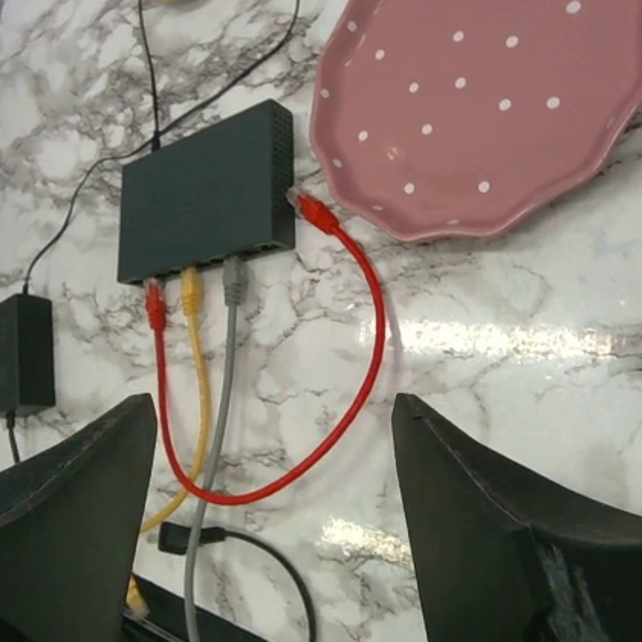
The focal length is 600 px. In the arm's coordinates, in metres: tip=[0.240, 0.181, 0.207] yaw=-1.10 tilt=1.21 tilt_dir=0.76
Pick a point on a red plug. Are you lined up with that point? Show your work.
Red plug: at (311, 207)
Where the gripper would land, going straight down: (518, 442)
Error right in the image ≈ -0.108 m
Error up in the image ≈ 0.151 m
Image right, in the arm's axes = (cos(yaw), sin(yaw)) = (cos(-1.10), sin(-1.10)) = (0.454, -0.891)
Image up, in the arm's axes = (-sin(yaw), cos(yaw)) = (0.891, 0.454)
Move = error right × image right + error up × image up = -0.108 × (0.454, -0.891) + 0.151 × (0.891, 0.454) = (0.086, 0.165) m
Target = tip + move = (0.240, 0.181) + (0.086, 0.165) = (0.326, 0.346) m
Length of the move = √(0.086² + 0.165²) = 0.186 m
Lined up (within 0.02 m)? 0.186 ≥ 0.02, so no
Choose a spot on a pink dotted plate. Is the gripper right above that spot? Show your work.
Pink dotted plate: at (480, 84)
Where the gripper would land, going straight down: (518, 442)
Error right in the image ≈ 0.006 m (measured in the arm's xy plane; from this camera angle, the point appears left of the landing spot)
Error up in the image ≈ 0.190 m
Image right, in the arm's axes = (cos(yaw), sin(yaw)) = (cos(-1.10), sin(-1.10)) = (0.454, -0.891)
Image up, in the arm's axes = (-sin(yaw), cos(yaw)) = (0.891, 0.454)
Move = error right × image right + error up × image up = 0.006 × (0.454, -0.891) + 0.190 × (0.891, 0.454) = (0.172, 0.081) m
Target = tip + move = (0.240, 0.181) + (0.172, 0.081) = (0.412, 0.262) m
Length of the move = √(0.172² + 0.081²) = 0.190 m
Lined up (within 0.02 m)? 0.190 ≥ 0.02, so no
